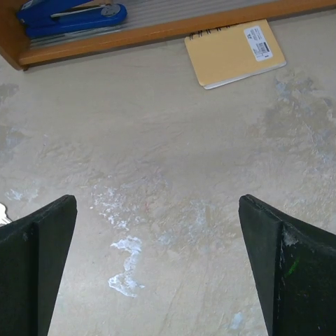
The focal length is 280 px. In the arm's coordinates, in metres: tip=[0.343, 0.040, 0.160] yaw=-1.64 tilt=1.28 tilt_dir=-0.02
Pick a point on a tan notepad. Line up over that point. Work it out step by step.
Tan notepad: at (235, 53)
Spot straight below the gripper: (185, 239)
Error right in the image ≈ 0.073 m
Error up in the image ≈ 0.220 m
Image right, in the arm's axes = (cos(yaw), sin(yaw)) = (cos(-1.64), sin(-1.64)) = (-0.069, -0.998)
Image up, in the arm's axes = (-sin(yaw), cos(yaw)) = (0.998, -0.069)
Move = error right × image right + error up × image up = 0.073 × (-0.069, -0.998) + 0.220 × (0.998, -0.069) = (0.215, -0.088) m
Target = tip + move = (0.343, 0.040) + (0.215, -0.088) = (0.558, -0.048) m
Distance to move = √(0.215² + (-0.088)²) = 0.232 m
Lined up to begin with (within 0.02 m)? 0.232 ≥ 0.02, so no
